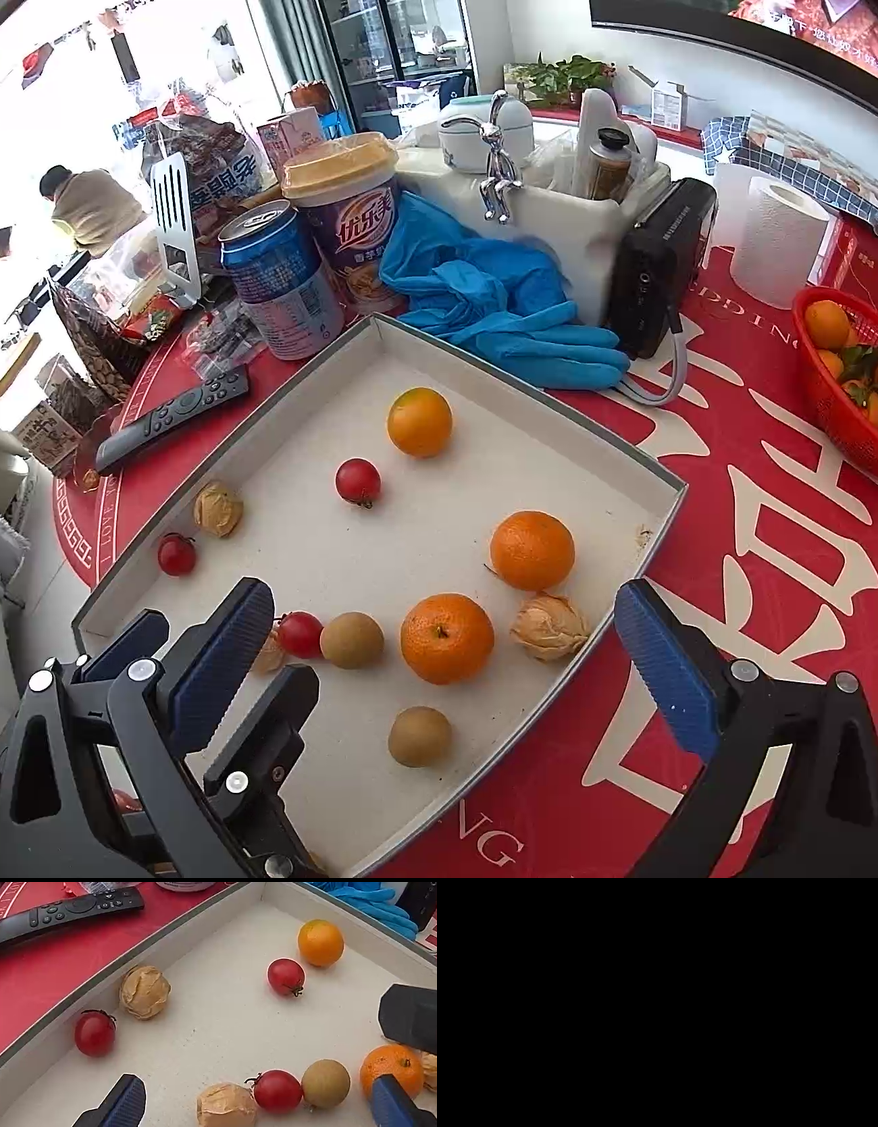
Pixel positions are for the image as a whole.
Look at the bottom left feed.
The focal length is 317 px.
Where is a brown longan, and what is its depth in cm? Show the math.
Location: (325, 1084)
Endpoints: (301, 1084), (351, 1084)
Apparent size = 351 - 301 = 50 px
Actual size ~ 2.5 cm
Depth = focal length * actual size / apparent size = 317 * 2.5 / 50 = 15.8 cm
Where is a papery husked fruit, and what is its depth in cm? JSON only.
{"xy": [226, 1112], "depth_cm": 12.9}
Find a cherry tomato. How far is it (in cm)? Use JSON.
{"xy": [278, 1092], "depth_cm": 14.8}
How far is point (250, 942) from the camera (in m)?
0.241
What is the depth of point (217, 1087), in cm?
14.0
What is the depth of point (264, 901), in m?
0.278
